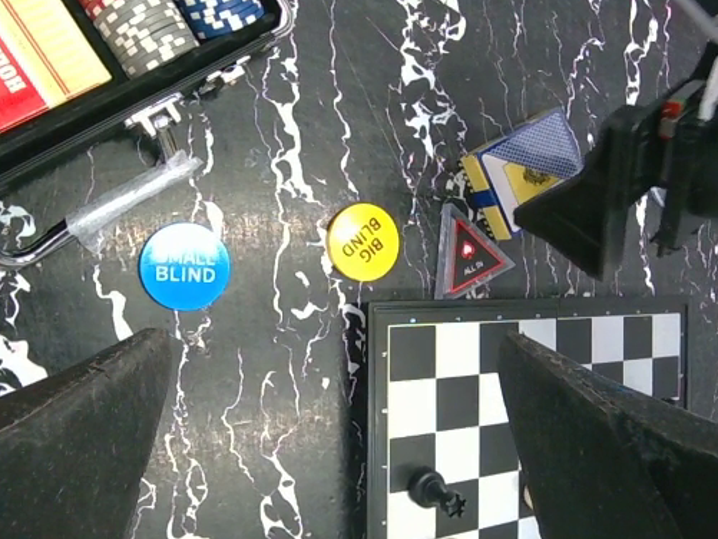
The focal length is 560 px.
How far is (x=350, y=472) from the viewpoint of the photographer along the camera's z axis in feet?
1.196

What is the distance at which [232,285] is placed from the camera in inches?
13.04

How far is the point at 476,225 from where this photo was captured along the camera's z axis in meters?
0.413

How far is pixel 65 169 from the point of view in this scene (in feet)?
0.954

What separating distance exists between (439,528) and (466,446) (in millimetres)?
56

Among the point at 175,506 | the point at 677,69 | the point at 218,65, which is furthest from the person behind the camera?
the point at 677,69

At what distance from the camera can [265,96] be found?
34.2cm

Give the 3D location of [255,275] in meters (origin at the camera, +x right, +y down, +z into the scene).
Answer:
(-0.062, 0.004, 0.338)

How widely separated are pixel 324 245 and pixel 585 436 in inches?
10.66

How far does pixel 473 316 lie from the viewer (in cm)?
38.5

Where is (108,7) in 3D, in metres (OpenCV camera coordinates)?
(-0.119, -0.125, 0.262)

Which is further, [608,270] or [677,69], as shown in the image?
[677,69]

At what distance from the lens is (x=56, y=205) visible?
0.289 meters

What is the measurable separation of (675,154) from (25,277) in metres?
0.337

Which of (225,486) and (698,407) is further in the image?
(698,407)

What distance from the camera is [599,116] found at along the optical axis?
471mm

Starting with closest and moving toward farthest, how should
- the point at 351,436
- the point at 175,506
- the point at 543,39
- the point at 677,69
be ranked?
1. the point at 175,506
2. the point at 351,436
3. the point at 543,39
4. the point at 677,69

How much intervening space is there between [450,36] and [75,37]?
251 mm

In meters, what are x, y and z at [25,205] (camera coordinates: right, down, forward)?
(-0.172, -0.033, 0.282)

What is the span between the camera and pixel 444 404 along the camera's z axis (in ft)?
1.225

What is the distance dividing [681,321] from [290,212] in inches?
14.00

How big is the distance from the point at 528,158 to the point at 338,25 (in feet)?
0.532

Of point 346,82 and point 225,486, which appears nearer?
point 225,486
